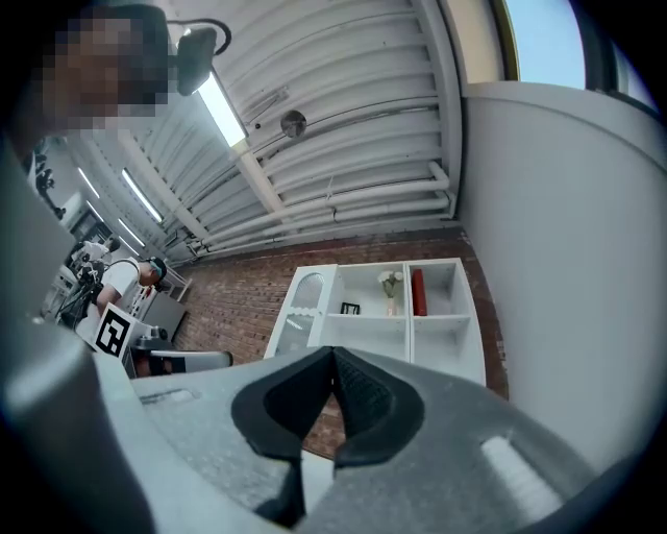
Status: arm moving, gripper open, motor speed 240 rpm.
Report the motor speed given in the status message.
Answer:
The motor speed is 240 rpm.
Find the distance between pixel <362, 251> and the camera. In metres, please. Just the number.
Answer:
1.5
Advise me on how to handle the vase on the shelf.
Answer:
Gently, keeping it upright
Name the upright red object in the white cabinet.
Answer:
Looks like a book
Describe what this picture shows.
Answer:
A gripper's dark jaws point toward a white shelving cabinet against a brick wall, with people and equipment off to the left under a white ceiling.
